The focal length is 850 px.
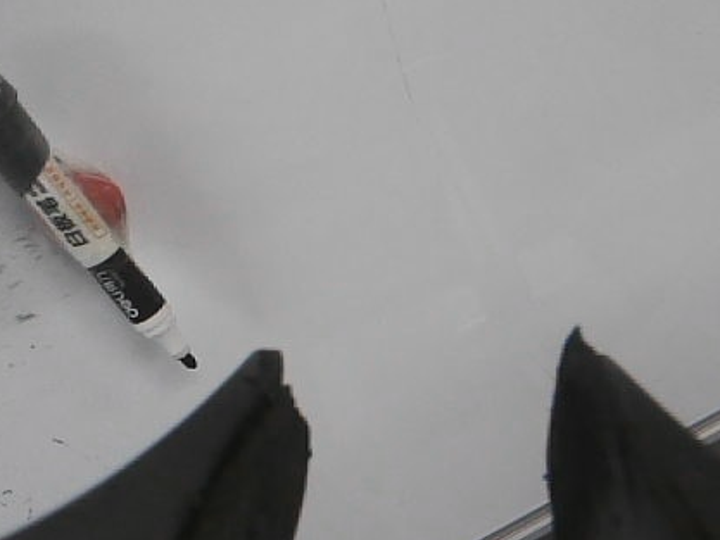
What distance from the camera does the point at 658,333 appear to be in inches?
16.25

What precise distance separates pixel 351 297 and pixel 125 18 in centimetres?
14.2

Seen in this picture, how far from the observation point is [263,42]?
0.32 m

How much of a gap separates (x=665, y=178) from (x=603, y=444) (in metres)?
0.31

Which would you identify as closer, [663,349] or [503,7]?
[503,7]

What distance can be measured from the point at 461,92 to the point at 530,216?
67mm

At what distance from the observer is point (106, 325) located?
1.131 ft

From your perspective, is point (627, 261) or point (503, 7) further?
point (627, 261)

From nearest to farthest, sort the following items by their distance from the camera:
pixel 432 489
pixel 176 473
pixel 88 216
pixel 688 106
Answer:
pixel 176 473
pixel 88 216
pixel 688 106
pixel 432 489

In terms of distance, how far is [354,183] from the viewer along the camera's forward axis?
1.142 ft

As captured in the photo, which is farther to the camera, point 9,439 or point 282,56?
point 9,439

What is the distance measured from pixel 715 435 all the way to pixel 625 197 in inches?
5.89

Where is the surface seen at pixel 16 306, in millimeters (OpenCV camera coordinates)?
(-127, 13, 333)

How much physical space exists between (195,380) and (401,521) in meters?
0.13

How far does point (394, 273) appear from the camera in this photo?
36.8 cm

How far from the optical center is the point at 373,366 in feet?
1.25

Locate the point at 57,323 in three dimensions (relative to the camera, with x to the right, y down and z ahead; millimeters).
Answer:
(-115, 20, 340)

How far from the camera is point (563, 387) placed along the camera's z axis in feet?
0.40

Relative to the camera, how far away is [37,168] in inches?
11.43

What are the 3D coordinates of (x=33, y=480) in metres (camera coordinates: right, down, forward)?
(-0.130, 0.084, 0.362)

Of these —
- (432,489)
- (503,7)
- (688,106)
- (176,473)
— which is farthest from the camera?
(432,489)

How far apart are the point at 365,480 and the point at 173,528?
0.34 meters

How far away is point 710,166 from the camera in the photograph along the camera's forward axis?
38.0 cm
